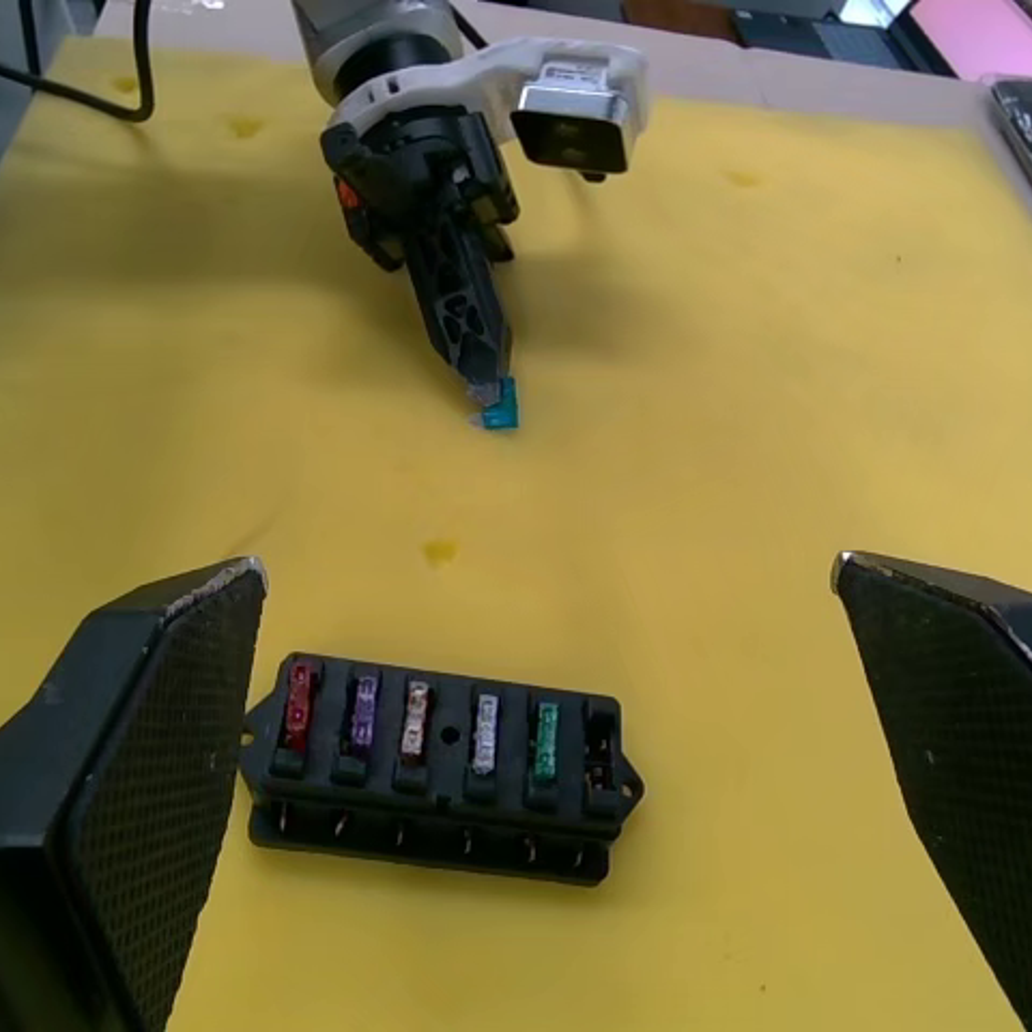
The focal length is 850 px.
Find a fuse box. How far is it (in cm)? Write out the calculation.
Location: (426, 768)
Opposite edges: (431, 864), (454, 676)
Span in pixels = √((454 − 431)² + (864 − 676)²) = 189 px
Physical span ≈ 4.5 cm
Depth = focal length × physical span ÷ span in pixels = 850 × 4.5 ÷ 189 = 20.2 cm
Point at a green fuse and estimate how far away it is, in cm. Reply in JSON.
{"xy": [547, 725], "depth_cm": 20.9}
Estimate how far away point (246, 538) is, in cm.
26.4
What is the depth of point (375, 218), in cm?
31.4
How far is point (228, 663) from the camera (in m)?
0.090
